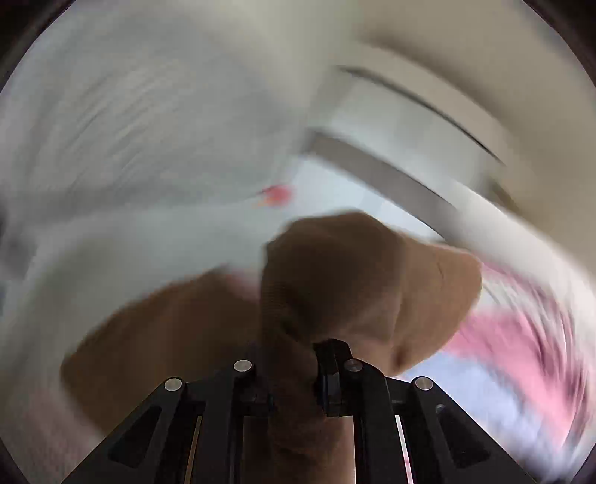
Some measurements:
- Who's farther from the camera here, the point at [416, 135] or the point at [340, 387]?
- It's the point at [416, 135].
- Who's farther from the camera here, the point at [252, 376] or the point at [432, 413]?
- It's the point at [252, 376].
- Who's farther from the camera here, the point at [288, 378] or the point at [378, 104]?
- It's the point at [378, 104].
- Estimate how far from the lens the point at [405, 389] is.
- The depth is 6.0 cm.
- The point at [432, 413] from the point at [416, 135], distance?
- ~136.9 cm
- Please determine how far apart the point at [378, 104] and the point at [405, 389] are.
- I get 132.7 cm.
